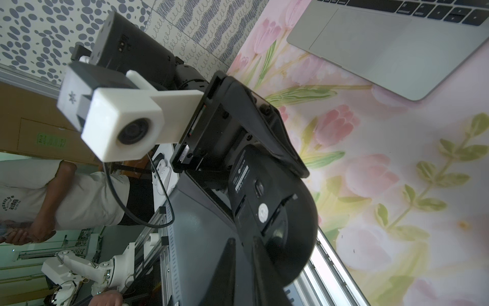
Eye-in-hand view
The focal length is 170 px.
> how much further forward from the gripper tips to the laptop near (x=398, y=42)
9 inches
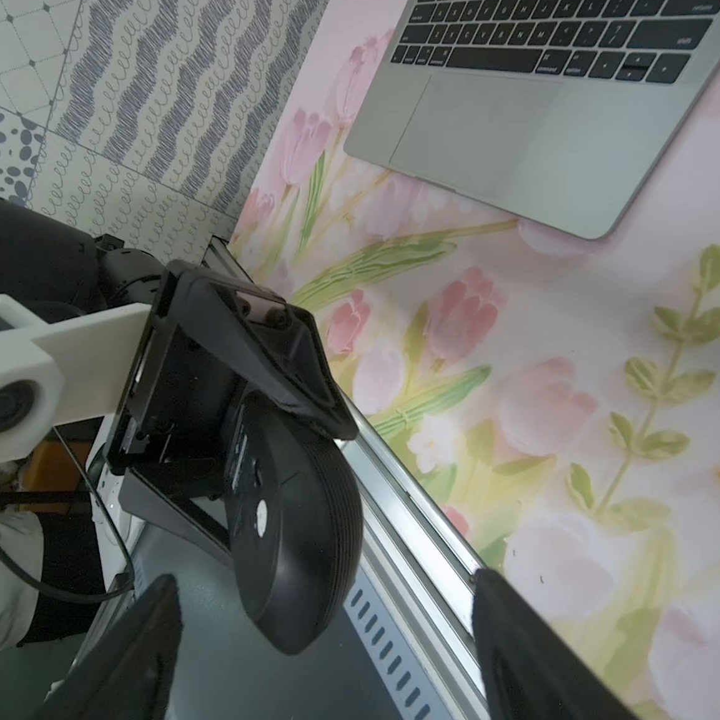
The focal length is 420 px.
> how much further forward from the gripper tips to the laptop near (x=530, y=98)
12 inches
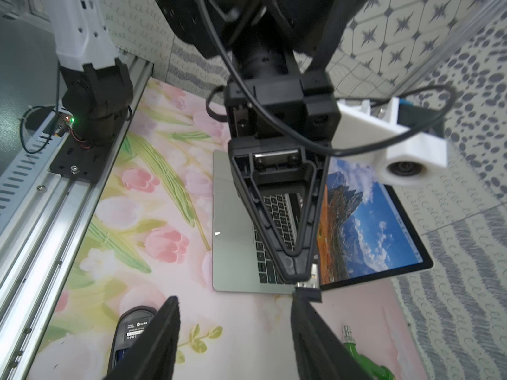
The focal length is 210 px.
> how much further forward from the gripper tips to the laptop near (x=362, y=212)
11 inches
